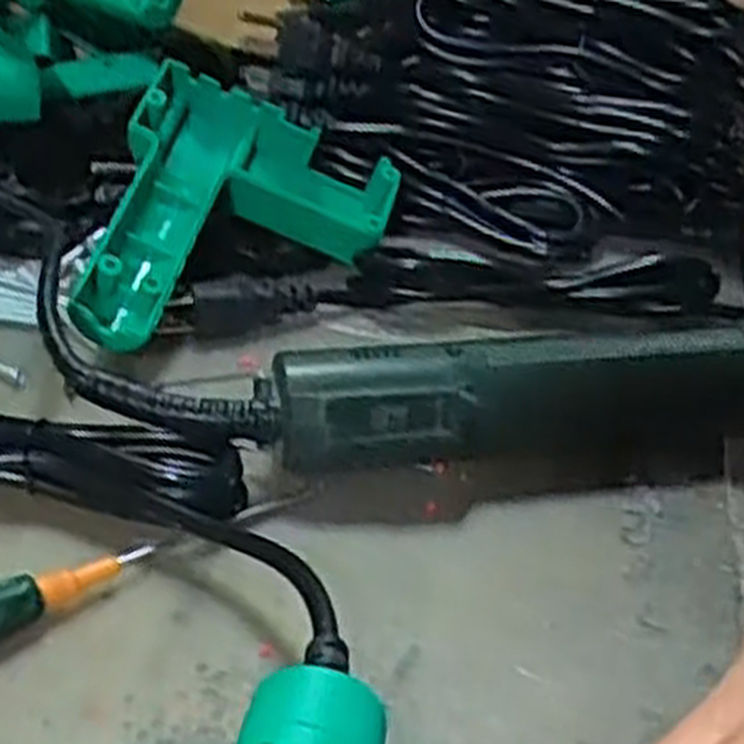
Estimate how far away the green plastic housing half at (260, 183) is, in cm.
50.5
